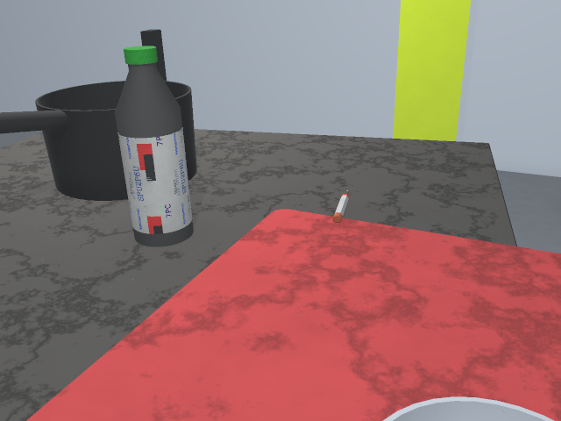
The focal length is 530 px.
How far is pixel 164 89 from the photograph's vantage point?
0.506 meters

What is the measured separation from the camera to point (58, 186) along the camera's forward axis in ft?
2.290

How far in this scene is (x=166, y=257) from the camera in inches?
20.73

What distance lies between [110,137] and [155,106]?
162 millimetres

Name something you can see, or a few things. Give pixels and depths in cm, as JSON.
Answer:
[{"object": "pencil", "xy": [341, 208], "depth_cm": 60.1}, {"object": "bottle", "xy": [152, 153], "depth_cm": 50.8}]

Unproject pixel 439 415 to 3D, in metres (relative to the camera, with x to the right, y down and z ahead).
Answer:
(0.084, 0.107, 0.277)

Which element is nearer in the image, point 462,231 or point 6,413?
point 6,413

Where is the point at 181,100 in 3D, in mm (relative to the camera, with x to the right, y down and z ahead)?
(-127, -141, 680)

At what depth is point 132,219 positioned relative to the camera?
0.551m

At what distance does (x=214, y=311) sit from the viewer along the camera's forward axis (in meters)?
0.437

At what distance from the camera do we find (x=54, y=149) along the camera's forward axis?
663 mm

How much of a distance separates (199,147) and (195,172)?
13.1cm

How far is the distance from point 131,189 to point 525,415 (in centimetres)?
40.0

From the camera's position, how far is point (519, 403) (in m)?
0.334

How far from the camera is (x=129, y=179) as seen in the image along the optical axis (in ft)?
1.728

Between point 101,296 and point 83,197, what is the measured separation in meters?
0.244

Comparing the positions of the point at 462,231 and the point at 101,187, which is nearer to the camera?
the point at 462,231
